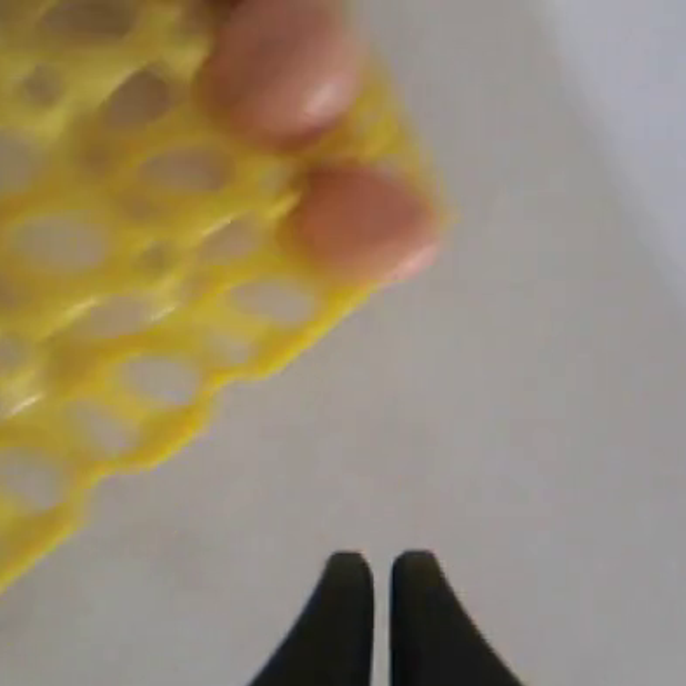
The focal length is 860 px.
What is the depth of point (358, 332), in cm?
33.5
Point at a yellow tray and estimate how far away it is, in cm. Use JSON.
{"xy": [67, 266], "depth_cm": 24.5}
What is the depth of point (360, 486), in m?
0.332
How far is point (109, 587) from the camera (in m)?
0.264
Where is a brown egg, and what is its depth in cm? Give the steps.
Location: (280, 77)
Edges: (219, 35), (353, 102)
Size in the image = √((353 − 219)² + (102 − 35)²) = 150 px
Real size ≈ 4.2 cm
Depth = focal length × real size / size in the image = 860 × 4.2 / 150 = 24.1 cm
